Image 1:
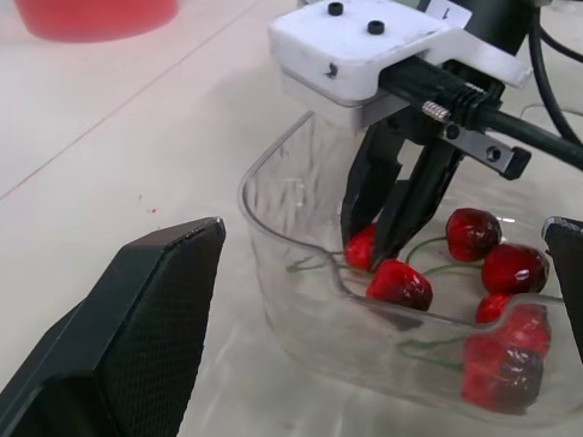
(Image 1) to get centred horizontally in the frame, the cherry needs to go left.
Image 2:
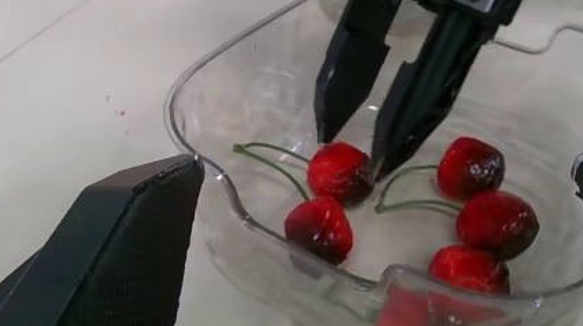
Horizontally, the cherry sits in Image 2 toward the right.
